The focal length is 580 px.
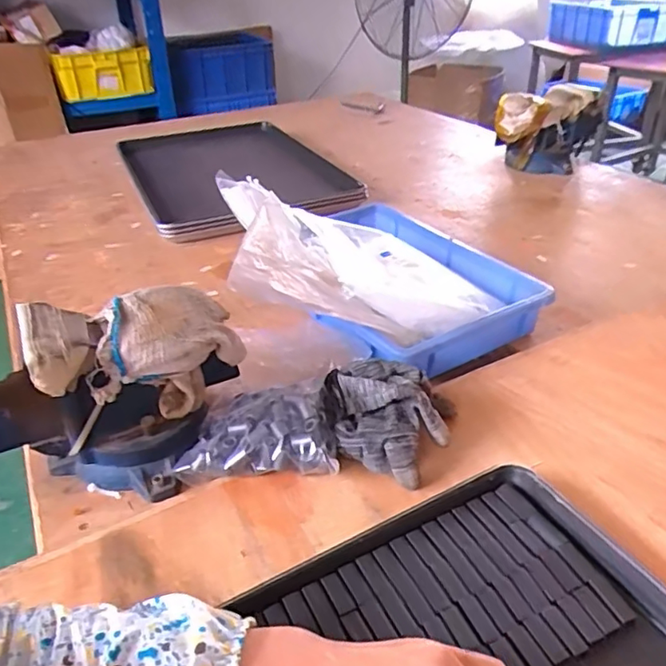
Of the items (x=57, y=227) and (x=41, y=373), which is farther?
(x=57, y=227)

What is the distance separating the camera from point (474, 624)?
386mm

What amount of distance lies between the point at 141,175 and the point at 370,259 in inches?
28.12

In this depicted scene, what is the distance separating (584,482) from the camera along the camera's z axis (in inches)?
20.25

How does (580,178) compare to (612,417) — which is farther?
(580,178)

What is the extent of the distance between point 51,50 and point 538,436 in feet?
6.93

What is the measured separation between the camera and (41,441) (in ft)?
1.66

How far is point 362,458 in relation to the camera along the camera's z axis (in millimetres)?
510

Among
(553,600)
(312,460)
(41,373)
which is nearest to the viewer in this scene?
(553,600)

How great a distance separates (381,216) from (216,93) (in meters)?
1.96

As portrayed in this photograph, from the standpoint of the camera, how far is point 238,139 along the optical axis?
138.4cm

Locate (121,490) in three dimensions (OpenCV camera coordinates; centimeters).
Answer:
(-19.4, 14.5, 52.8)

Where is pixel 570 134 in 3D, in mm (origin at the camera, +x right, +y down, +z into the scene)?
(504, -421, 1220)

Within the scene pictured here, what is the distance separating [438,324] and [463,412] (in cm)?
11.3

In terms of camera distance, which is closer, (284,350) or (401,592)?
(401,592)

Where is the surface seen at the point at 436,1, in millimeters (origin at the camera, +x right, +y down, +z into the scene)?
(435, -1397, 2421)

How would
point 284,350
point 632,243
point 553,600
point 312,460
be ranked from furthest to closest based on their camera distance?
point 632,243, point 284,350, point 312,460, point 553,600

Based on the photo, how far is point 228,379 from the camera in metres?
0.59

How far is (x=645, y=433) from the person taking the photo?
1.833ft

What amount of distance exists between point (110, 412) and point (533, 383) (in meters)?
0.43

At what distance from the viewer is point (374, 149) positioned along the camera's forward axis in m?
1.47

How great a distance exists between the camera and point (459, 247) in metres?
0.81

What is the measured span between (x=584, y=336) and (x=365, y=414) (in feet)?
1.05
